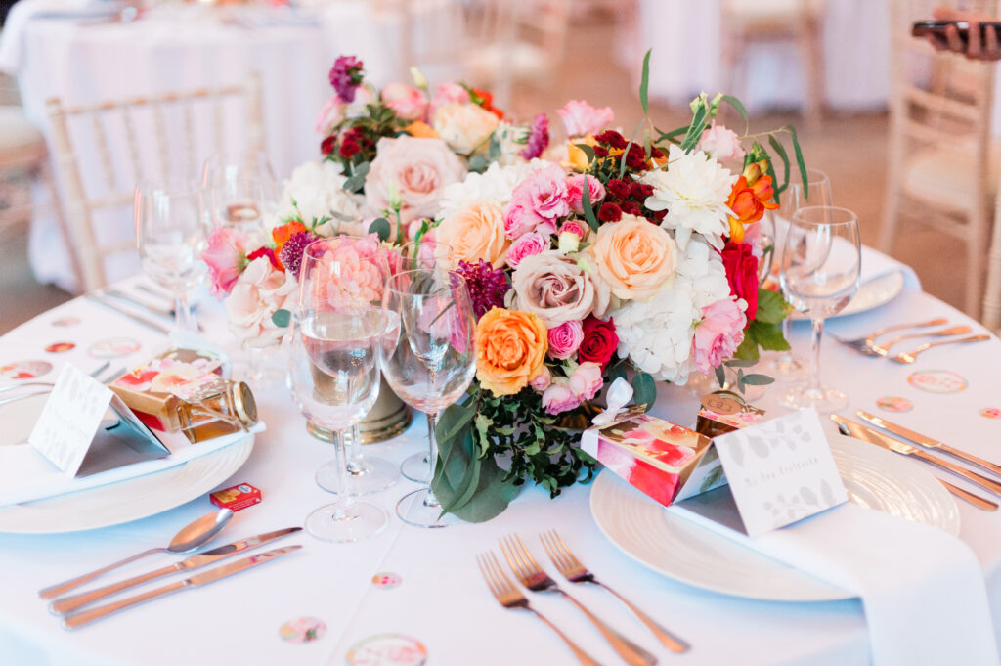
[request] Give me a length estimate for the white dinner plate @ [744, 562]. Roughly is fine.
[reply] ~26 cm
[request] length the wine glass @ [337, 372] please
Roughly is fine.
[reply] ~23 cm
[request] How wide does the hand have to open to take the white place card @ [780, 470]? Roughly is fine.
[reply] ~9 cm
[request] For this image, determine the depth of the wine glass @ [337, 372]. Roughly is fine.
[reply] ~108 cm
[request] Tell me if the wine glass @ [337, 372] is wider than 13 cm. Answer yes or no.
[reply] No
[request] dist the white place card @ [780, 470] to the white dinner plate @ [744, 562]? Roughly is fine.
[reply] ~8 cm
